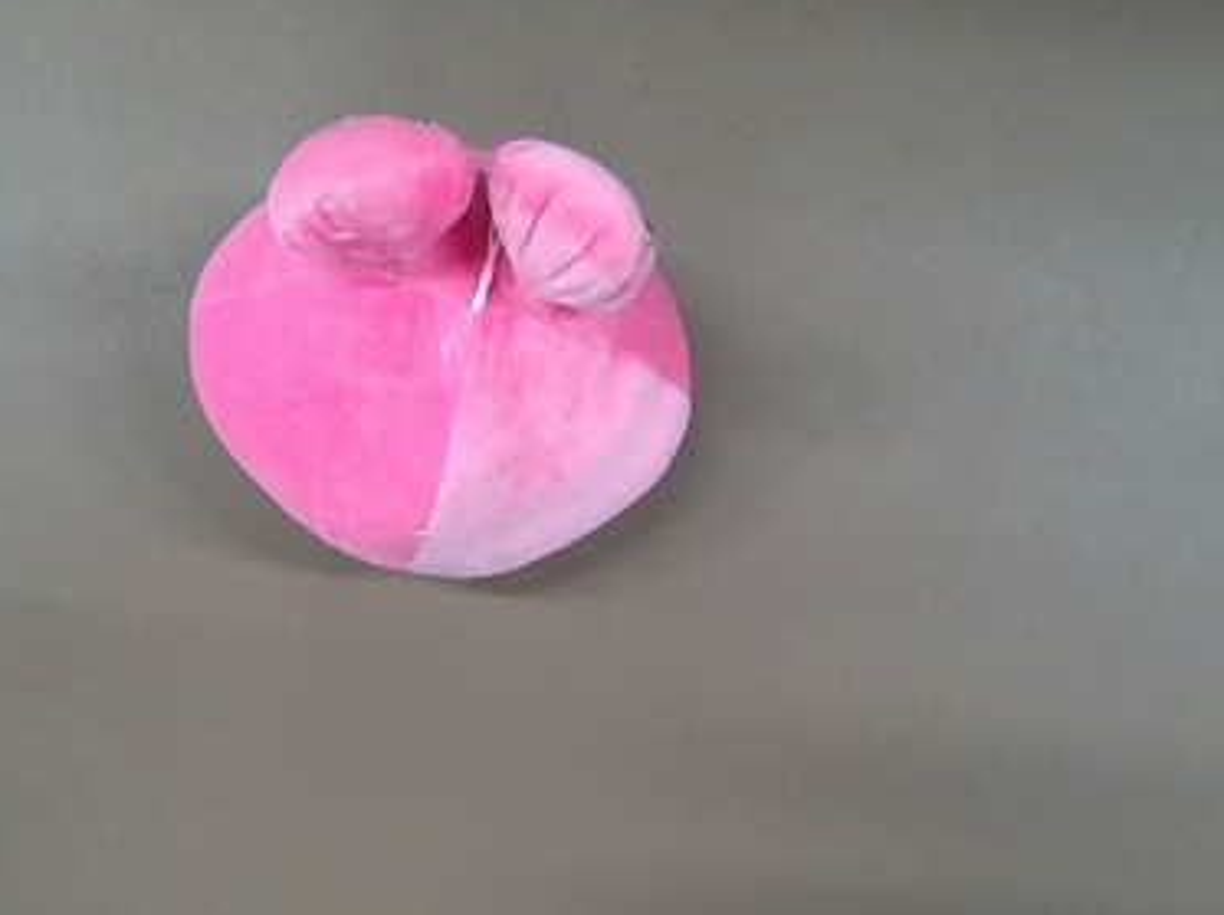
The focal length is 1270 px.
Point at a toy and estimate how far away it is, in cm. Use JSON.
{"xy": [438, 332], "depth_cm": 39.6}
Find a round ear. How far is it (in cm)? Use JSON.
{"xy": [372, 188], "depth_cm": 34.4}
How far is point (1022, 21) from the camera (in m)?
0.525
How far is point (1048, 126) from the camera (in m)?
0.531
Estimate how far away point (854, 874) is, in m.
0.580
